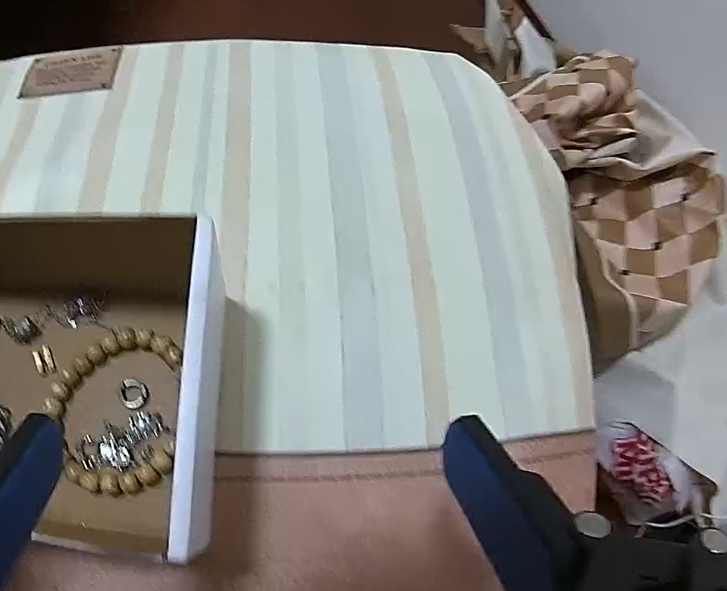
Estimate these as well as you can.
farther target (the point at <2, 573>, the point at <412, 2>)	the point at <412, 2>
the point at <208, 527> camera depth	7.1 inches
camera-to-point at <295, 37> distance	39.2 inches
the point at <426, 82> camera range	12.4 inches
the point at <465, 146> depth from viewpoint	11.6 inches
